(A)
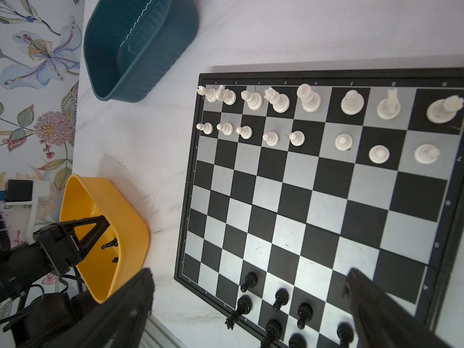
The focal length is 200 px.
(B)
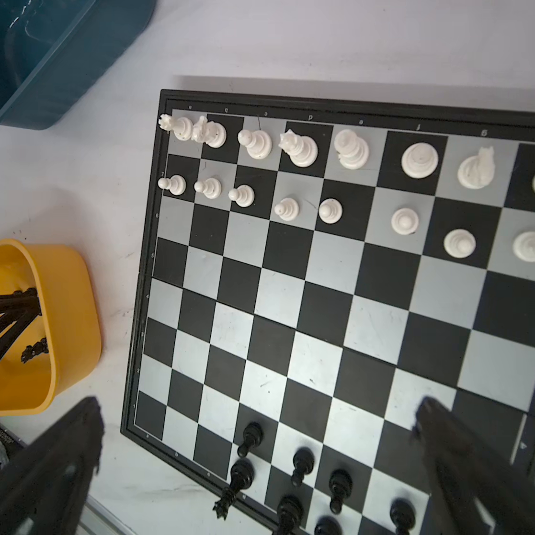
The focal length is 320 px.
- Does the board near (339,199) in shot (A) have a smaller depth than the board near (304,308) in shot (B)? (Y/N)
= Y.
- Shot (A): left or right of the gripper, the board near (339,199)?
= right
